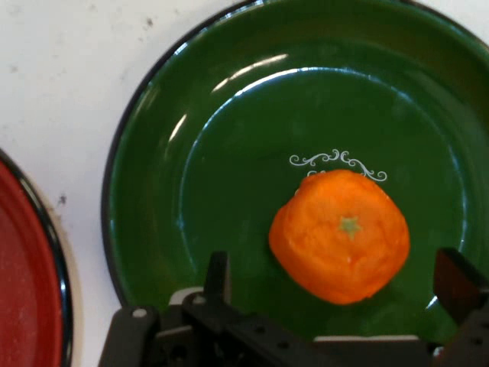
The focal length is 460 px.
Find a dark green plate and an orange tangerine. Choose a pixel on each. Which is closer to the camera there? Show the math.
Dark green plate: at (229, 114), depth ~ 26.4 cm
Orange tangerine: at (340, 232), depth ~ 20.5 cm
Depths: 20.5 < 26.4
Closer: orange tangerine
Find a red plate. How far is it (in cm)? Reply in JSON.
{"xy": [27, 291], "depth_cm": 24.1}
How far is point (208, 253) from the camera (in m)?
0.249
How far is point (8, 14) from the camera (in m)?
0.279
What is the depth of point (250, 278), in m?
0.247
